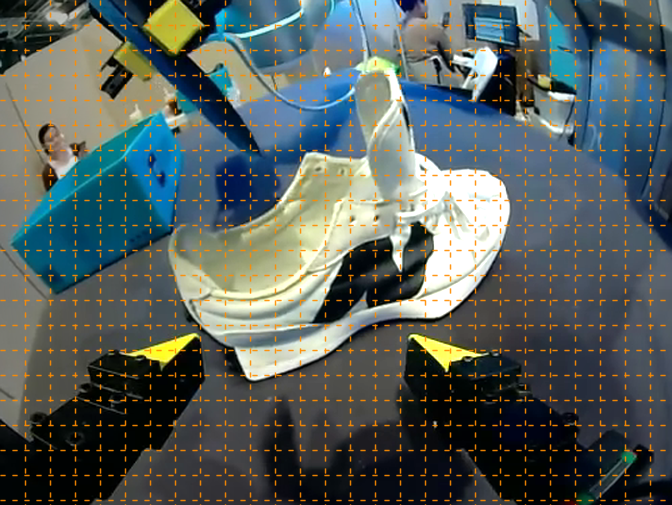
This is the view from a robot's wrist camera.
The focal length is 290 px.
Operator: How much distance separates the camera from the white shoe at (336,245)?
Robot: around 156 millimetres
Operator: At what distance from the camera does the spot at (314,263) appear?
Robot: around 157 millimetres
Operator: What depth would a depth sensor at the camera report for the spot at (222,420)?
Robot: around 184 millimetres
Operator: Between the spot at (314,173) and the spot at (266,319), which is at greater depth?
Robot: the spot at (314,173)
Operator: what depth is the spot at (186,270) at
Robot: around 149 millimetres
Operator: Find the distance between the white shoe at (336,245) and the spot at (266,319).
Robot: around 61 millimetres
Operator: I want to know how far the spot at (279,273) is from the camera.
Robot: around 205 millimetres
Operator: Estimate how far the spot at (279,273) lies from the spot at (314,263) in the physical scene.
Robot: around 57 millimetres
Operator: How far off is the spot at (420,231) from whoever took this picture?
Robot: around 191 millimetres
